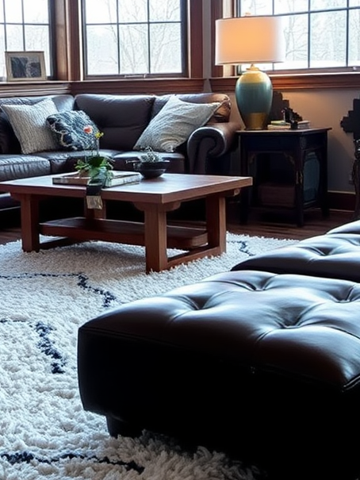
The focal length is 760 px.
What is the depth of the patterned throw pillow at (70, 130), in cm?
525.8
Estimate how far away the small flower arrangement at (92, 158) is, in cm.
368.6
